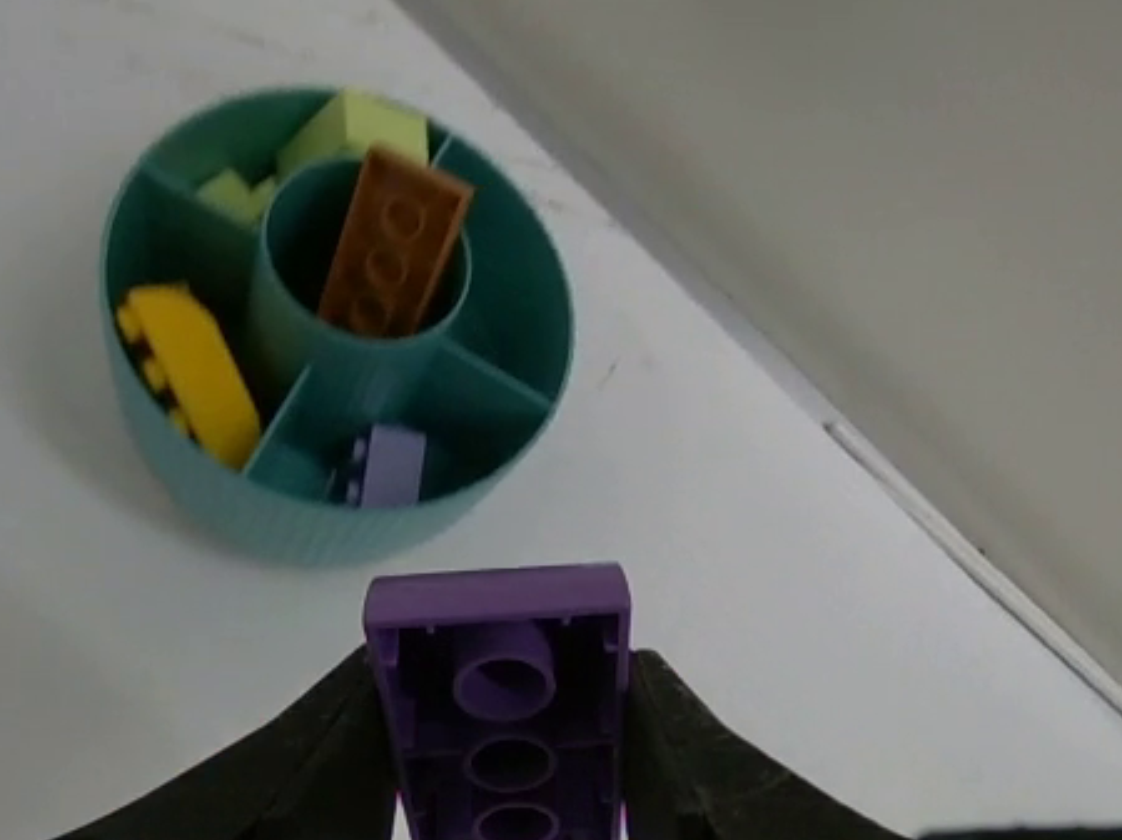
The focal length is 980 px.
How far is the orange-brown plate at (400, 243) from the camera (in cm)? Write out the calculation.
True span ≈ 3.4 cm
Opposite edges: (343, 230), (447, 265)
Span in the image = √((447 − 343)² + (265 − 230)²) = 110 px
Distance = focal length × true span ÷ span in the image = 980 × 3.4 ÷ 110 = 30.3 cm
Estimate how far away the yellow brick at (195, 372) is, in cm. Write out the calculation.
True span ≈ 2.6 cm
Opposite edges: (155, 393), (233, 354)
Span in the image = √((233 − 155)² + (393 − 354)²) = 87 px
Distance = focal length × true span ÷ span in the image = 980 × 2.6 ÷ 87 = 29.3 cm
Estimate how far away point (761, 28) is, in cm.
39.9
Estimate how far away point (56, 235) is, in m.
0.37
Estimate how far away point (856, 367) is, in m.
0.51
